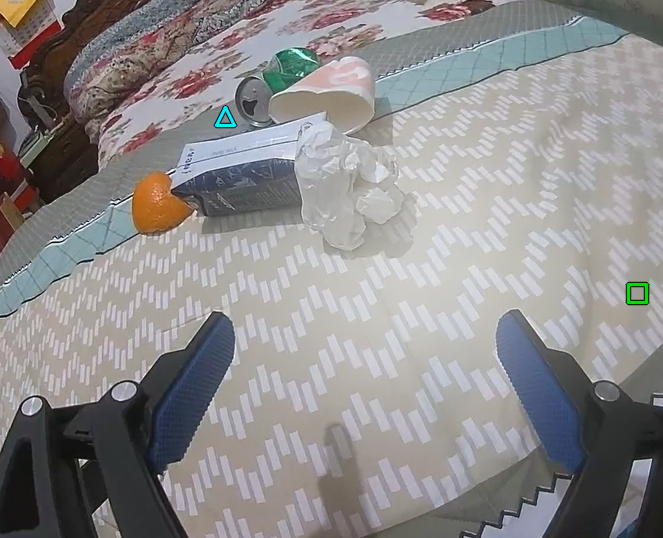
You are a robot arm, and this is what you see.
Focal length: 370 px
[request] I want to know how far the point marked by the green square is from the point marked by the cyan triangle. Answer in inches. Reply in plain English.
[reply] The distance from the point marked by the green square to the point marked by the cyan triangle is 17.9 inches.
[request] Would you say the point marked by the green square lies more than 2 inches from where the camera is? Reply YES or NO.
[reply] YES
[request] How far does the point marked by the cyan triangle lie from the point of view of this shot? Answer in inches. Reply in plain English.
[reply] The scene depth at the point marked by the cyan triangle is 16.5 inches.
